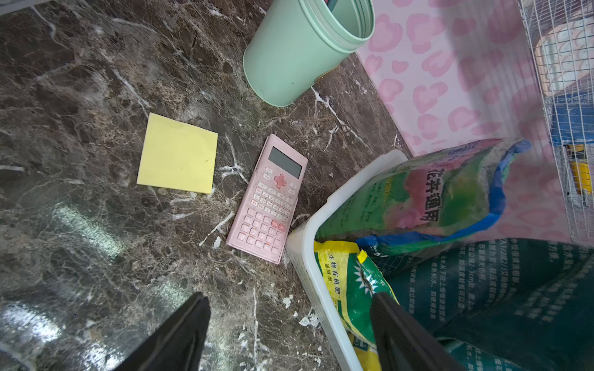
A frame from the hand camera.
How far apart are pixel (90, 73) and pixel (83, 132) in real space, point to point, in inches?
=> About 2.3 inches
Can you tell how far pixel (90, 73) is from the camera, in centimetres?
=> About 21.3 centimetres
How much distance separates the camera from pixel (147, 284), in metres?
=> About 0.215 metres
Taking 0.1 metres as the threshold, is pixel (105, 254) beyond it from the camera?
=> Yes
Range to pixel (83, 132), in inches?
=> About 8.0 inches
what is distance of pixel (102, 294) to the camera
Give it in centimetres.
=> About 19.5 centimetres
